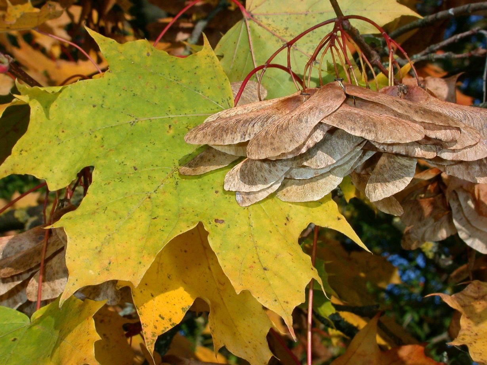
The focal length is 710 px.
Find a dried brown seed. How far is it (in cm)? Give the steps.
Pixel: (242, 121)
Opposite edges: (186, 141), (313, 91)
Size in pixels = √((313 - 186)² + (141 - 91)²) = 136 px
True size ≈ 3.9 cm
Distance from the camera = focal length · true size / size in pixels = 710 · 3.9 / 136 = 20.4 cm
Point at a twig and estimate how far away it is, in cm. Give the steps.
Pixel: (446, 42)
Opposite edges: (411, 57), (479, 27)
Size in pixels = √((479 - 411)² + (57 - 27)²) = 74 px
True size ≈ 3.1 cm
Distance from the camera = focal length · true size / size in pixels = 710 · 3.1 / 74 = 29.7 cm
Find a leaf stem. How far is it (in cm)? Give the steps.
Pixel: (73, 45)
Opposite edges: (34, 27), (102, 71)
Size in pixels = √((102 - 34)² + (71 - 27)²) = 81 px
True size ≈ 3.0 cm
Distance from the camera = focal length · true size / size in pixels = 710 · 3.0 / 81 = 26.3 cm
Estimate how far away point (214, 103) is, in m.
0.232
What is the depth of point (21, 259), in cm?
24.1
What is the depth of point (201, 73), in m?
0.233
